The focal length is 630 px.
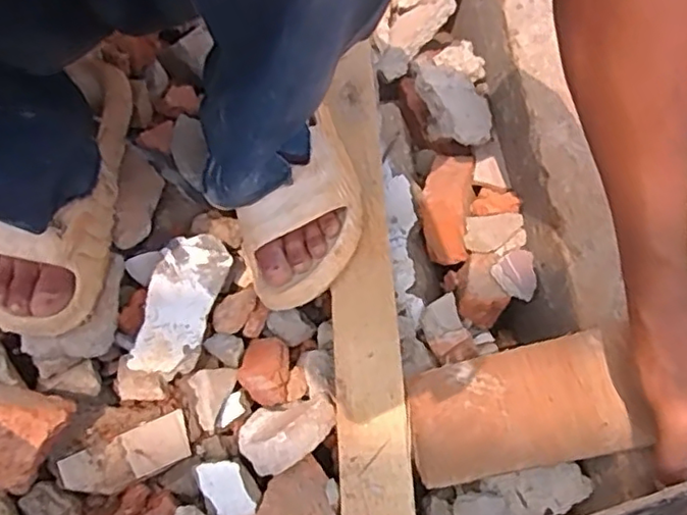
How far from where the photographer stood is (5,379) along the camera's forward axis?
20.31 inches

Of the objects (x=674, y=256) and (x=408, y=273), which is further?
(x=408, y=273)

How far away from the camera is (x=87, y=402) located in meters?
0.540

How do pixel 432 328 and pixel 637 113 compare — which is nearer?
pixel 637 113

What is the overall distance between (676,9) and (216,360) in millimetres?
452

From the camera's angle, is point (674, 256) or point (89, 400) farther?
point (89, 400)

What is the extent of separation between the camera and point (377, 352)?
537 millimetres

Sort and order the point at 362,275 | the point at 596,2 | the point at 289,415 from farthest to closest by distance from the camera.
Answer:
1. the point at 362,275
2. the point at 289,415
3. the point at 596,2

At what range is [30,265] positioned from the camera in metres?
0.526

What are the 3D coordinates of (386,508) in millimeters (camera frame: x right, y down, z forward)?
(33, 191, 478)

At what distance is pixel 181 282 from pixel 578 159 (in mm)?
390

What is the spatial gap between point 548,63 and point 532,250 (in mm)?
201

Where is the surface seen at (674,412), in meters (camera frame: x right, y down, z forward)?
(0.213, 0.100, 0.401)

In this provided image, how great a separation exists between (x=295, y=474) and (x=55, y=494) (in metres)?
0.195

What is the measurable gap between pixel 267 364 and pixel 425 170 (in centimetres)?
30.3

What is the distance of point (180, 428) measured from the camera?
0.551 m

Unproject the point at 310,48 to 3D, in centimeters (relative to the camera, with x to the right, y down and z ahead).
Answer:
(-1.8, -11.1, 33.2)

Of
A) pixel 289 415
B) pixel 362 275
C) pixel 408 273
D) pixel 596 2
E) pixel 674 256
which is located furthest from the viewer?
pixel 408 273

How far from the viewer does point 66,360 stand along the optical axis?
542 mm

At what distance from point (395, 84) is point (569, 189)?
0.925ft

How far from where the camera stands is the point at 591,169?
23.24 inches

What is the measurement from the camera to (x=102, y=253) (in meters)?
0.560

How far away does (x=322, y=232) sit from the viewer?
56.0 centimetres
